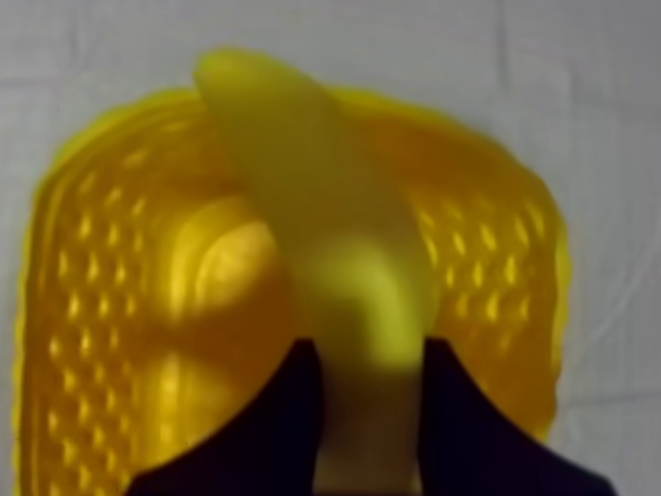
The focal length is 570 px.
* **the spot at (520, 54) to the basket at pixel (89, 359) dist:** 11 inches.
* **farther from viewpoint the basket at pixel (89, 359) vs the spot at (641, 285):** The spot at (641, 285).
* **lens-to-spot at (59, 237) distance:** 7 inches.
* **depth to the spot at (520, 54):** 12 inches.
